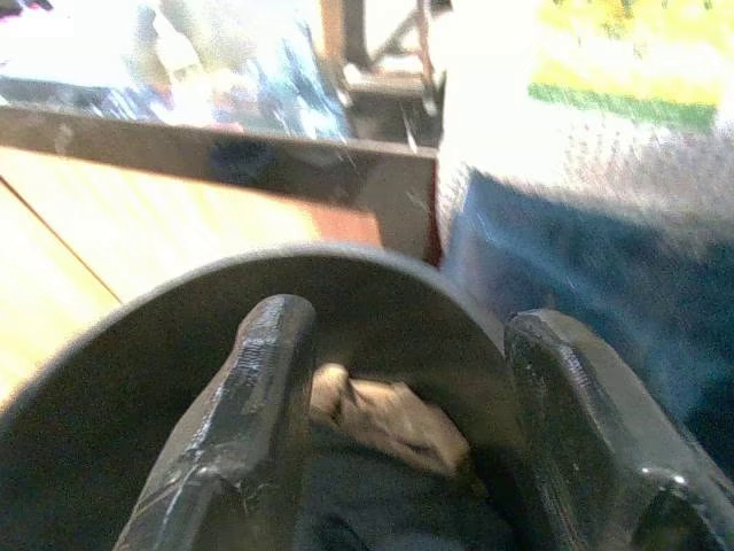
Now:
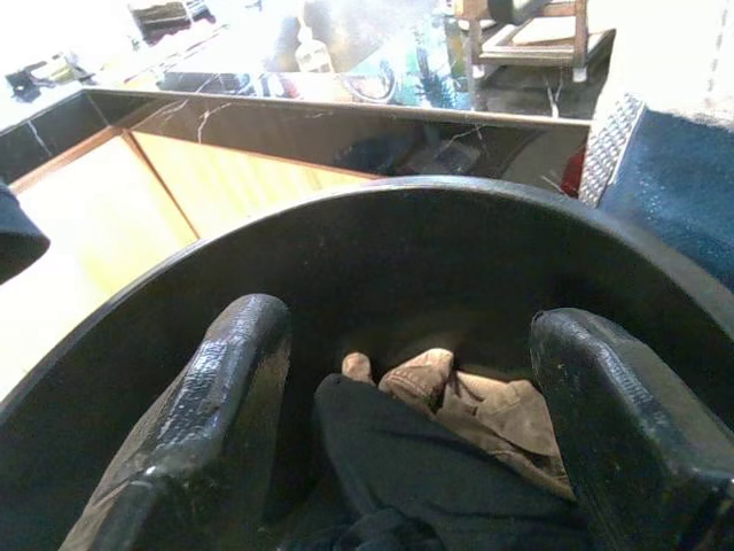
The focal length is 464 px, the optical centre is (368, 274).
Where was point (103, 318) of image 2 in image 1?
[25, 406]
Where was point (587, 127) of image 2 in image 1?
[436, 161]
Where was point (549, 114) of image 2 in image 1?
[406, 142]
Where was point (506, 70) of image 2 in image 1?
[369, 98]
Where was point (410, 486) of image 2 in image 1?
[322, 491]
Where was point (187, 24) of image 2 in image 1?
[17, 11]
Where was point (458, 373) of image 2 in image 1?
[352, 382]
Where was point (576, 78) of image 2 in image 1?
[427, 109]
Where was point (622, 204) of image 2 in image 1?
[469, 232]
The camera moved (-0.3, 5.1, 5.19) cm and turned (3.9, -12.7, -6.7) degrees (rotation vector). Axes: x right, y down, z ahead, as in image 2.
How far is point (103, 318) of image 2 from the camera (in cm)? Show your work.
Same point in image 1: (25, 406)
Lens distortion: small
Without the rotation = (25, 406) rotated by (-3.9, 12.7, 6.7) degrees = (147, 391)
Parallax in y = 391 - 318 = 73 px
Pixels from centre = 391 - 274 = 117 px
Depth = (focal length * move down - pixels from centre * move ahead) / parallax = (464 * 5.1 - 117 * 5.19) / 73 = (2366.4 - 607.23) / 73 = 1759.17 / 73 = 24.1 cm
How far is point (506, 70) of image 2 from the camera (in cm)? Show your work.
Same point in image 1: (369, 98)
Lens distortion: small
Without the rotation = (369, 98) rotated by (-3.9, 12.7, 6.7) degrees = (491, 136)
Parallax in y = 136 - 70 = 66 px
Pixels from centre = 136 - 274 = -138 px
Depth = (focal length * move down - pixels from centre * move ahead) / parallax = (464 * 5.1 - (-138) * 5.19) / 66 = (2366.4 - (-716.22)) / 66 = 3082.62 / 66 = 46.7 cm
